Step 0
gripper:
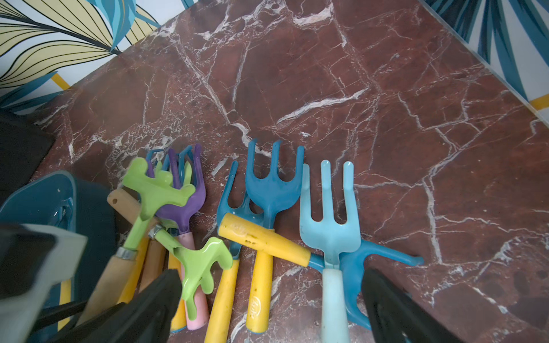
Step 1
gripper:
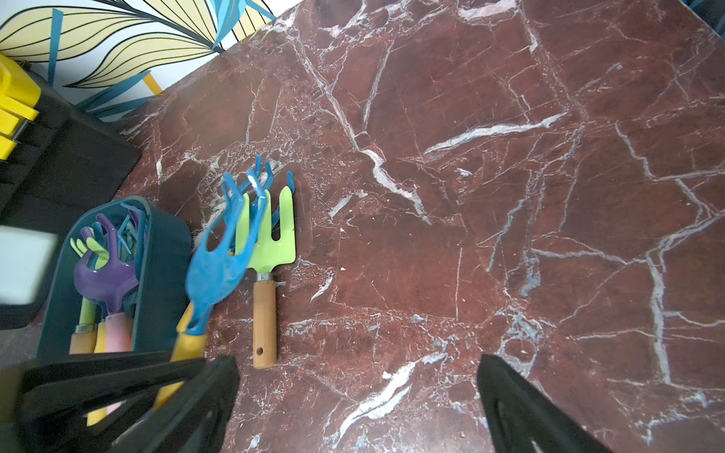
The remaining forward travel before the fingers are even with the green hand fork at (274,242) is 19.2 cm.
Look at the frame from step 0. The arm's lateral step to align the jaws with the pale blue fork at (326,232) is 5.9 cm right.
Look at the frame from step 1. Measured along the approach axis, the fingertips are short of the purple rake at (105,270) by 17.8 cm.
